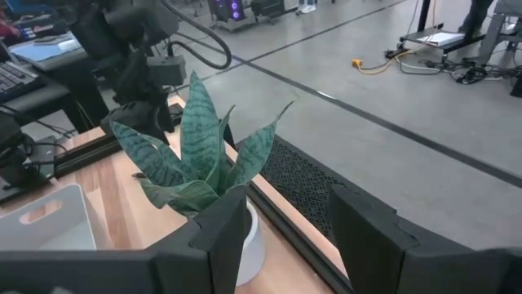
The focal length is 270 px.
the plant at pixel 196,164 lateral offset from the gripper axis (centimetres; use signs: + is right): -8.6
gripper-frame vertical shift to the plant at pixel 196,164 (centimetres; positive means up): -7.0
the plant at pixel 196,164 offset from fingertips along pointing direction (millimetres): 186
